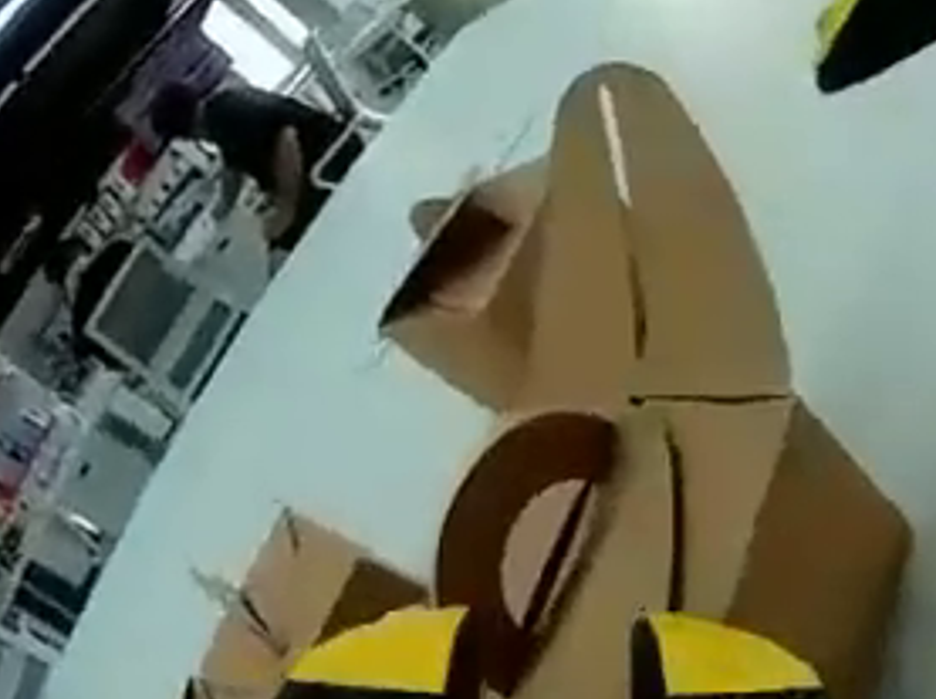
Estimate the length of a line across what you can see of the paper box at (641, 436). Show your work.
Actual size ≈ 8.5 cm
Edge pixels: (441, 541), (785, 361)
Size in the image = sqrt((785 - 441)^2 + (541 - 361)^2) = 388 px
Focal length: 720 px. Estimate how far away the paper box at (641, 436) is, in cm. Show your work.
Depth = focal length * actual size / size in the image = 720 * 8.5 / 388 = 15.8 cm
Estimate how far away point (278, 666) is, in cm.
22.5
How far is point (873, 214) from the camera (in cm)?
27.3
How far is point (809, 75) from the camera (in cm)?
36.8
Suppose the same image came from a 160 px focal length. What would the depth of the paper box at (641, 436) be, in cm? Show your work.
Depth = focal length * actual size / size in the image = 160 * 8.5 / 388 = 3.5 cm
